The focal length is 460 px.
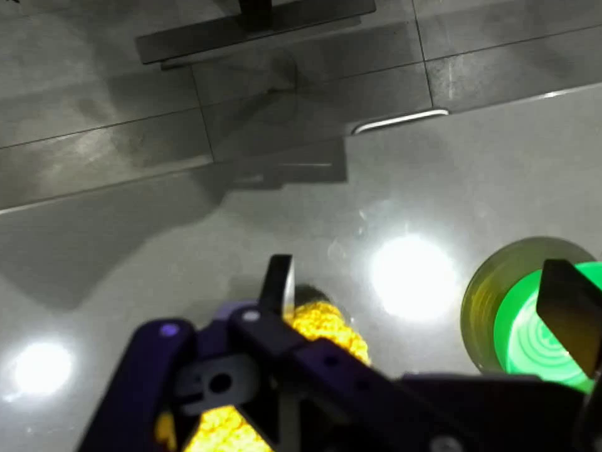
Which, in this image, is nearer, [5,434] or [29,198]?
[5,434]

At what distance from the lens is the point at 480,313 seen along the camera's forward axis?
1.098 ft

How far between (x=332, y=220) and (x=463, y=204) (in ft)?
0.317

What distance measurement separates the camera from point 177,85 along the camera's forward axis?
1191 mm

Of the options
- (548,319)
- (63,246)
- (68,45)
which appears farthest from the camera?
(68,45)

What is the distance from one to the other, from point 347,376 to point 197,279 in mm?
256

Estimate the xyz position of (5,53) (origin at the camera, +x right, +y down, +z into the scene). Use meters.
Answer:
(-0.706, -0.414, 1.165)

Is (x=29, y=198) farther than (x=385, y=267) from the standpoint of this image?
Yes

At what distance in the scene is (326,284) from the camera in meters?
0.332

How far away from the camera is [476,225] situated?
13.01 inches

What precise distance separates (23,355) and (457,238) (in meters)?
0.314

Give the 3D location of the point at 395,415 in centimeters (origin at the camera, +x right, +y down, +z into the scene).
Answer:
(1.5, 3.1, 7.4)

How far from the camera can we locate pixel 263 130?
1218mm

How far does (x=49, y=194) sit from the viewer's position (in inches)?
47.83

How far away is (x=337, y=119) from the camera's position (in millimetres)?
1219

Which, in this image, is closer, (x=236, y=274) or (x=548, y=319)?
(x=548, y=319)

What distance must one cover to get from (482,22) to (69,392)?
4.161 feet

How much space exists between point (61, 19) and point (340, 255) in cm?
114.9

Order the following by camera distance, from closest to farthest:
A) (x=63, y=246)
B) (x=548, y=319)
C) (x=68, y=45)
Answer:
(x=548, y=319) < (x=63, y=246) < (x=68, y=45)

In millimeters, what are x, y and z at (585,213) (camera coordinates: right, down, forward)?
(214, -9, 332)

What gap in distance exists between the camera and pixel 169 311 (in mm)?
331

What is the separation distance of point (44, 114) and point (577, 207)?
4.017ft

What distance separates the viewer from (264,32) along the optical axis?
1126 millimetres
